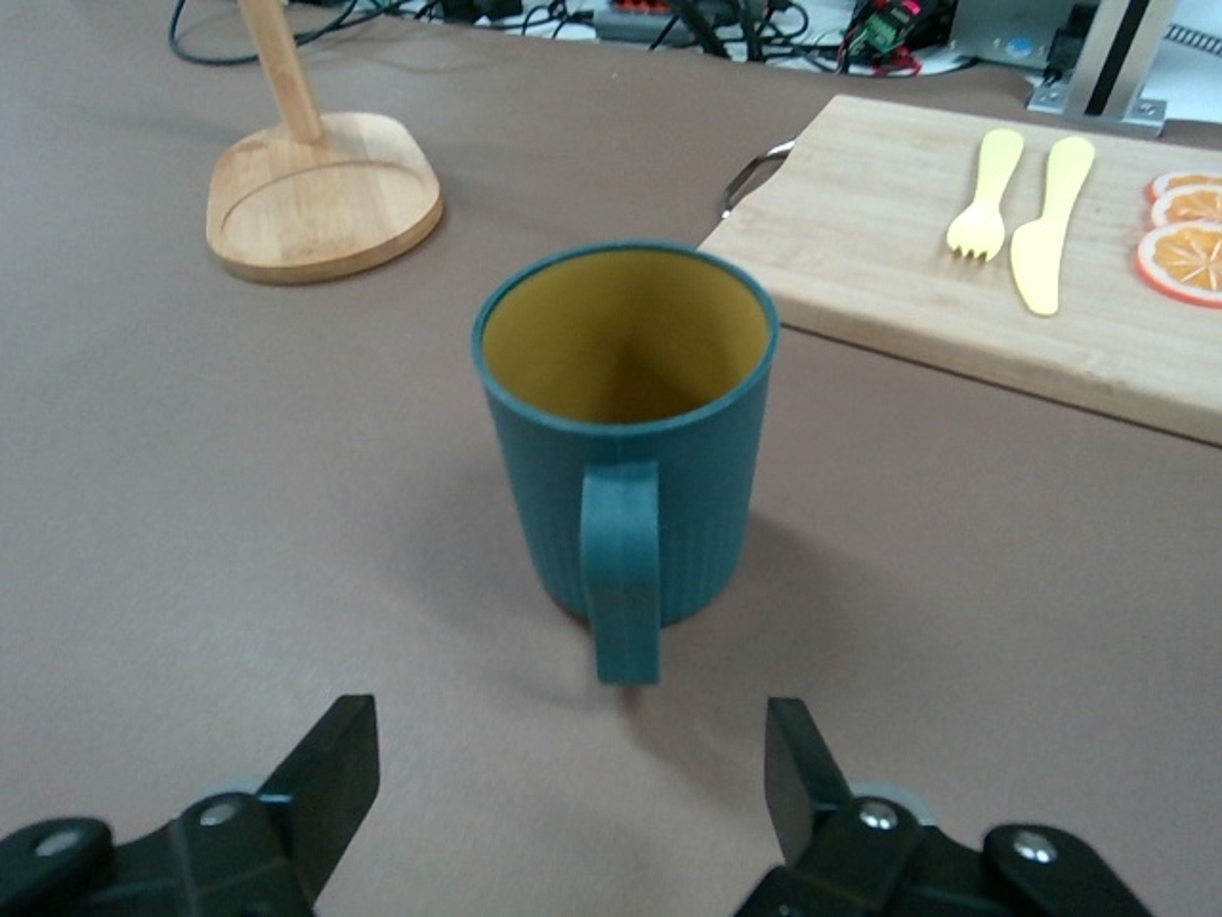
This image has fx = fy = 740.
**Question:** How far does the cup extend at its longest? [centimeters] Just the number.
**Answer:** 11.9

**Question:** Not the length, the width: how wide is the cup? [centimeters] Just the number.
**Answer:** 7.2

